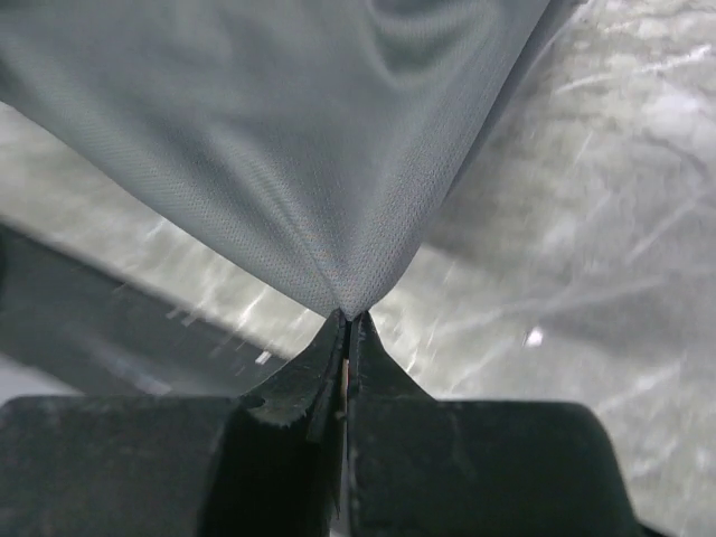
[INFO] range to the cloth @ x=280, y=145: 163 mm.
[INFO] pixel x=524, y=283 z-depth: 188 mm.
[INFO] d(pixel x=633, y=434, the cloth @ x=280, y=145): 199 mm.
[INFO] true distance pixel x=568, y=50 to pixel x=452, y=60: 42 mm.
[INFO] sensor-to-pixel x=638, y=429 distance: 196 mm.
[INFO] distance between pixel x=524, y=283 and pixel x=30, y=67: 228 mm.
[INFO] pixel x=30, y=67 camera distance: 183 mm.
